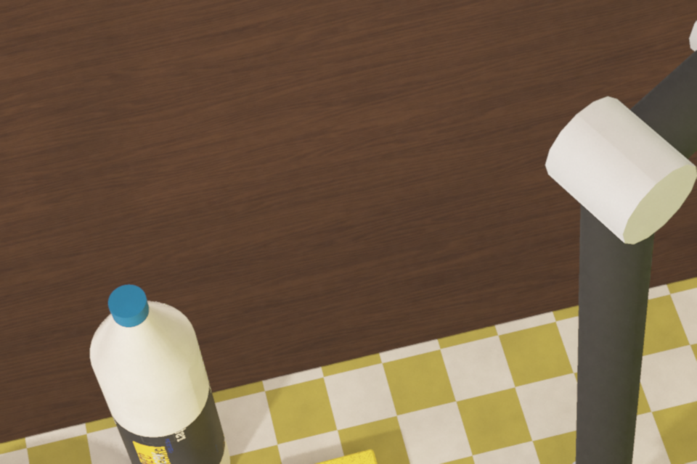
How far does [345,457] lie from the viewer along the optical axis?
157.4 centimetres

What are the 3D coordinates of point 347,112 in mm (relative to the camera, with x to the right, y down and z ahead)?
(-2, -178, 2562)

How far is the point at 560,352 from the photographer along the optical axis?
1.654m

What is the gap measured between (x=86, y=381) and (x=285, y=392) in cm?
76.2

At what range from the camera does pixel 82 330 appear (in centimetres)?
239.3

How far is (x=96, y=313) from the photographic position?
2.406 meters

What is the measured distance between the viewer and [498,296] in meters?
2.382

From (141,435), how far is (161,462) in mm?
55

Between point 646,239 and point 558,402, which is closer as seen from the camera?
point 646,239

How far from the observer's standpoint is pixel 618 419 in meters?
1.261

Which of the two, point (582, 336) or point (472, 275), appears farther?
point (472, 275)

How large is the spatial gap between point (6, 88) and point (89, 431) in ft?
3.609

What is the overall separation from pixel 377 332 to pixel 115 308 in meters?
1.042

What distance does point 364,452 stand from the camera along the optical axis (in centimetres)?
157.6

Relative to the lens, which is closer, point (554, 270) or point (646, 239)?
point (646, 239)

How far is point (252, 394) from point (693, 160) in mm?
1048

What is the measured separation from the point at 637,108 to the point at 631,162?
0.212ft

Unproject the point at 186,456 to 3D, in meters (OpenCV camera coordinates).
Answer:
(-0.141, 0.196, 1.505)

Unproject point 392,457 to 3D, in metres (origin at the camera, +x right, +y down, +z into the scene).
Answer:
(0.041, 0.210, 1.607)

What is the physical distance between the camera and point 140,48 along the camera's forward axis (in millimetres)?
2649

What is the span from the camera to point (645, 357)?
1646 millimetres

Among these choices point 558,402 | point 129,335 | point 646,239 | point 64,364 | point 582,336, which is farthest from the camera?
point 64,364

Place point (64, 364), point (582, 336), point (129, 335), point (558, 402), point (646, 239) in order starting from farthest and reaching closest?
point (64, 364) > point (558, 402) > point (129, 335) > point (582, 336) > point (646, 239)
